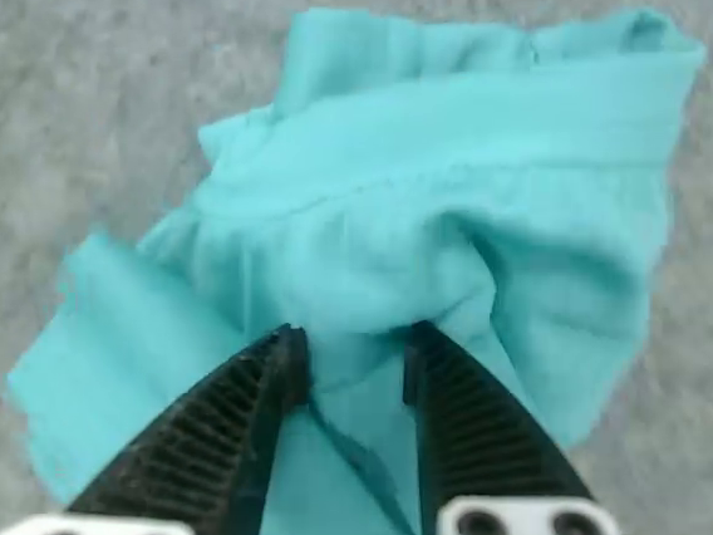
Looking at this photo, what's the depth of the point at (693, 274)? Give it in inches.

~6.7 inches.

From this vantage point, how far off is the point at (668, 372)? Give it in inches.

~7.1 inches.

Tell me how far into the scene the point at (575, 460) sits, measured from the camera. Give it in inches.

~7.2 inches.

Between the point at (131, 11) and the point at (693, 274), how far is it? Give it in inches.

~6.6 inches.

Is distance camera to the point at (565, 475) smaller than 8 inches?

Yep.

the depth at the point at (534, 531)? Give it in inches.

~2.9 inches.

